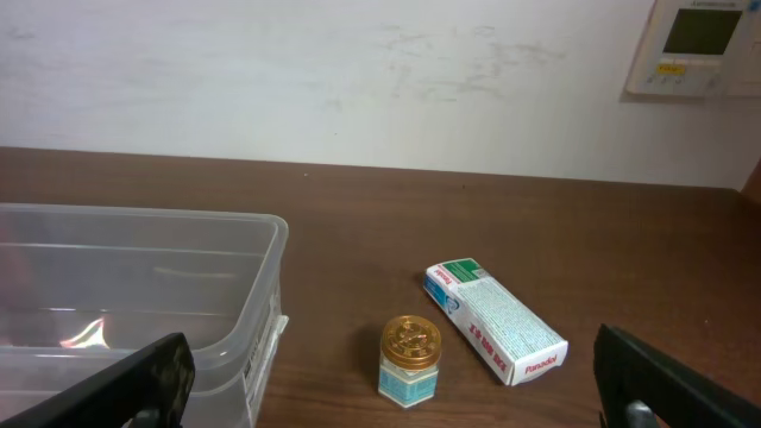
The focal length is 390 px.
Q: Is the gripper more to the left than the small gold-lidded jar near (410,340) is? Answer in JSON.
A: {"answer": true}
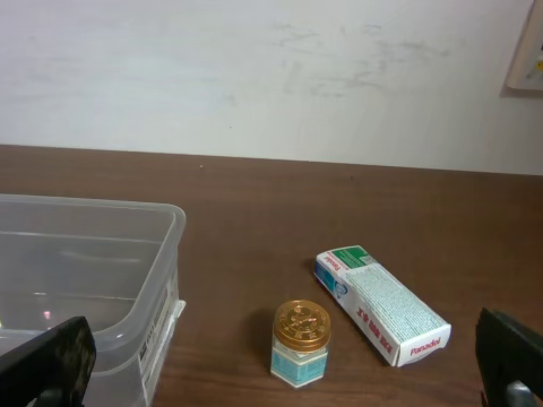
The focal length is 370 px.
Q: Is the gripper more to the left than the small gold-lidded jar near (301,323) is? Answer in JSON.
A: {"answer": true}
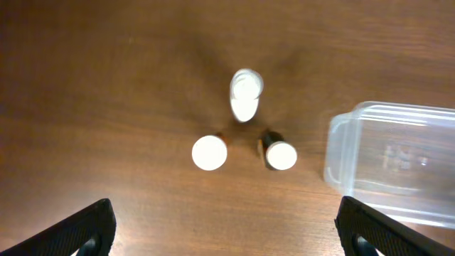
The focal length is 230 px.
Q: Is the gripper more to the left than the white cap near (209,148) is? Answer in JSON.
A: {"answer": false}
